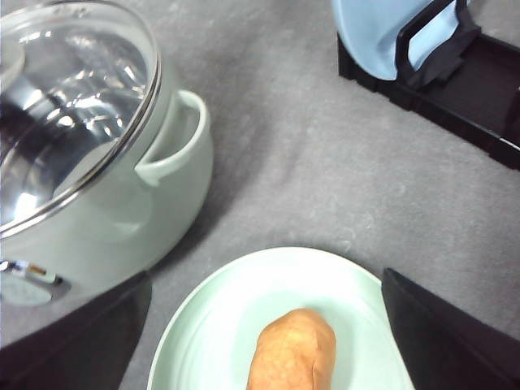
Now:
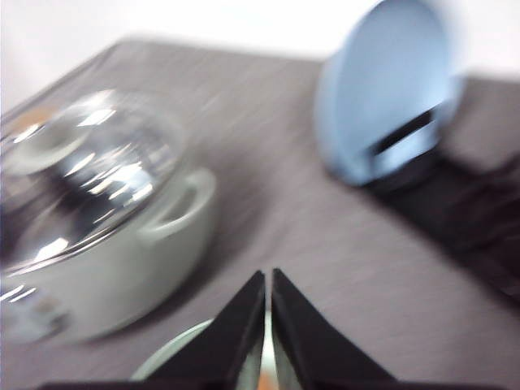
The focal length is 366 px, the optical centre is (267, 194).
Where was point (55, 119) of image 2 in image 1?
out of view
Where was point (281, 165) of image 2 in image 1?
[282, 67]
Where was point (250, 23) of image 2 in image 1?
out of view
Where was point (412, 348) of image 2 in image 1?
[470, 265]
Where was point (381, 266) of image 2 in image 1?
[422, 176]
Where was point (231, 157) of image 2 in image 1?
[219, 64]
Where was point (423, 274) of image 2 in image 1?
[473, 179]
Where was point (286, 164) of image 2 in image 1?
[288, 65]
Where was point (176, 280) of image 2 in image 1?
[184, 223]
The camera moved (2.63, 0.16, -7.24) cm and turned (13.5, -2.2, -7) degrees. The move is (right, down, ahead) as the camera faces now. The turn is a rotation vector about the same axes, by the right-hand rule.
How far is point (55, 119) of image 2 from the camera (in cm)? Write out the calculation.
In image 1: out of view, so can't triangulate
Depth ≈ 32.9 cm
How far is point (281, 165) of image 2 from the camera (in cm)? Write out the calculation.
In image 1: (282, 67)
Lens distortion: small
With the camera's turn undone = (282, 67) rotated by (-13.5, 2.2, 7) degrees = (305, 161)
Shift in x = 305 − 281 = 24 px
Pixels from centre = 305 − 267 = 38 px
Depth = (focal length × move right − pixels from centre × move ahead) ÷ shift = (366 × 2.63 − 38 × (-7.24)) ÷ 24 = (962.58 − (-275.12)) ÷ 24 = 1237.7 ÷ 24 = 51.6 cm
